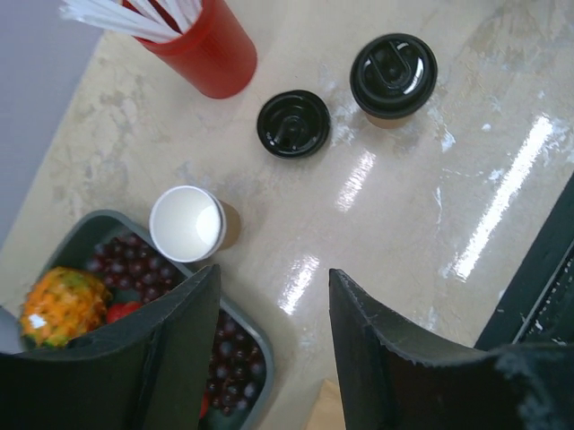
- the spot at pixel (140, 59) distance to camera: 548 millimetres
- camera depth of the spot at pixel (341, 155): 466 millimetres
- the spot at pixel (9, 236) z-depth: 591 millimetres
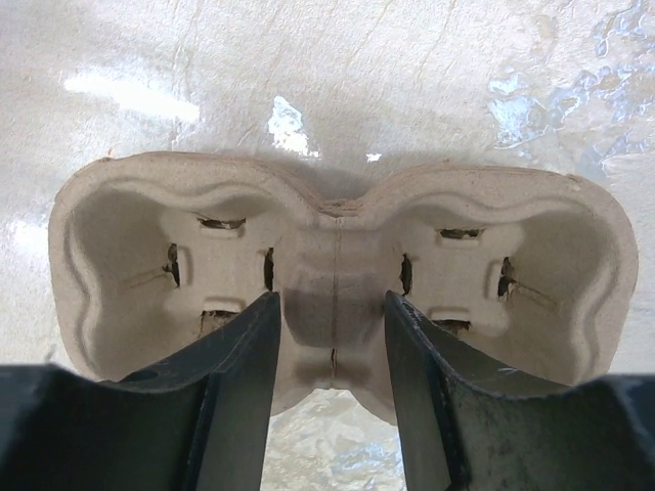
- the spot at pixel (387, 446) distance to camera: 244 millimetres
- camera depth of the spot at pixel (347, 276): 146 millimetres
- the spot at pixel (409, 385) z-depth: 96 millimetres
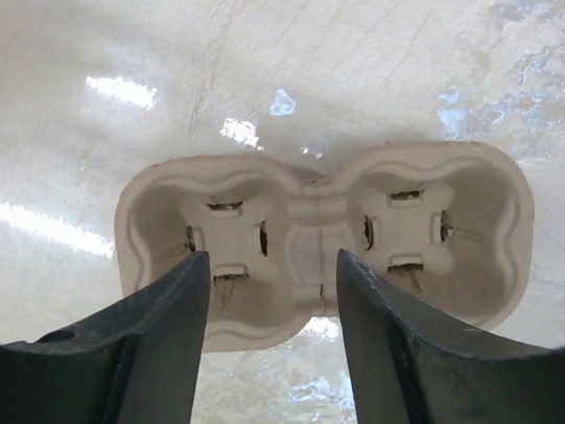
- the spot at pixel (127, 10) distance to camera: 252 millimetres
- camera depth of the spot at pixel (333, 57): 259 millimetres
- the spot at pixel (419, 367) z-depth: 67 millimetres
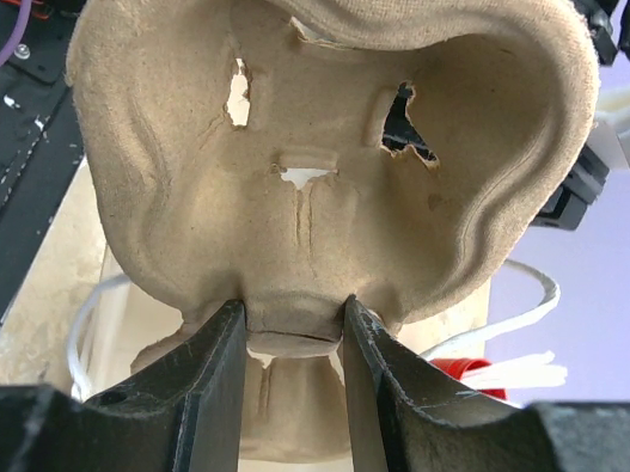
- the spot at pixel (285, 65) distance to camera: 122 millimetres
- camera depth of the spot at pixel (592, 288): 744 millimetres
- the spot at pixel (585, 44) z-depth: 85 millimetres
